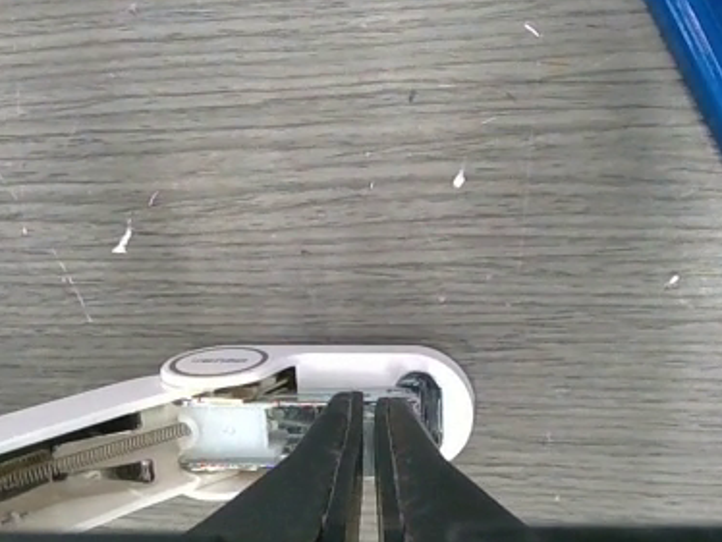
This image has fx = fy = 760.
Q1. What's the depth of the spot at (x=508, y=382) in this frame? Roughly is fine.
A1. About 0.17 m from the camera.

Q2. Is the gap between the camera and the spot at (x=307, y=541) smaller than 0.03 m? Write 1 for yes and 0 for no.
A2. 0

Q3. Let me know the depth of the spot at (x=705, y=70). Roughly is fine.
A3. The spot at (x=705, y=70) sits about 0.14 m away.

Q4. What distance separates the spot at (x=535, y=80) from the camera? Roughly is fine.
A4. The spot at (x=535, y=80) sits about 0.16 m away.

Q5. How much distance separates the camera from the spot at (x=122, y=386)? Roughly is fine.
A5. It's roughly 0.15 m from the lens.

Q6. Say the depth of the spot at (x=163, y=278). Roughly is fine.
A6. Estimated at 0.18 m.

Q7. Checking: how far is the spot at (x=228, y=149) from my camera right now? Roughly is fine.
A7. It's 0.17 m away.

